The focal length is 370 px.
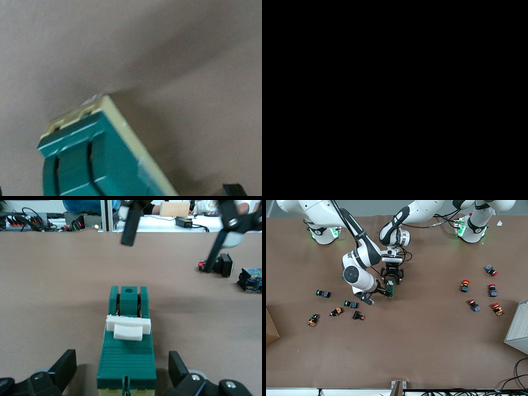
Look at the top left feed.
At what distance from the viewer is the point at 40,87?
219 mm

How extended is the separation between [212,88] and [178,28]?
40 mm

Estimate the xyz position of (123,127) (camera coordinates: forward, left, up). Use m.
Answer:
(0.216, 0.004, -0.016)

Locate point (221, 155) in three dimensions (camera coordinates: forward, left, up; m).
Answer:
(0.226, -0.054, -0.034)

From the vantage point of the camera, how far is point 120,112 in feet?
0.717

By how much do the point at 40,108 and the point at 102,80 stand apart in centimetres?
4.5

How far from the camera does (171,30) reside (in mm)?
190

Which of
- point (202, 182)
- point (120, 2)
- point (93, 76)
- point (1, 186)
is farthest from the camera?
point (1, 186)

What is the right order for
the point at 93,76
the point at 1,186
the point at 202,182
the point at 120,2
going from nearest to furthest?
the point at 120,2 < the point at 93,76 < the point at 202,182 < the point at 1,186

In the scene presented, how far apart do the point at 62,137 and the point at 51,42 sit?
52 mm

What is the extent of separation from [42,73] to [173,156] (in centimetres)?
9.3

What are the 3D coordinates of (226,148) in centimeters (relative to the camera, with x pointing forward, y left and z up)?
(22.3, -5.7, -2.9)

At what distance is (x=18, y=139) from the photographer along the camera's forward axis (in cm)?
24.1

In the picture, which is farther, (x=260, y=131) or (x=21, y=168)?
(x=21, y=168)

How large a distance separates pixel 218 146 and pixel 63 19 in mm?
115

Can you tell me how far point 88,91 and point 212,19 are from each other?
81 millimetres

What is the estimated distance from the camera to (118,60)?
0.204 meters

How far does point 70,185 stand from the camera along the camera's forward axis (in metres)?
0.193

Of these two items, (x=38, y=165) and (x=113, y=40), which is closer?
(x=113, y=40)

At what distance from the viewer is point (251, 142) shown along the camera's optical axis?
21.9 centimetres

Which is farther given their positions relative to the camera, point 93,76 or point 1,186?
point 1,186

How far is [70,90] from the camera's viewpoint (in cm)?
21.7

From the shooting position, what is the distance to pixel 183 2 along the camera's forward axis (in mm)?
182
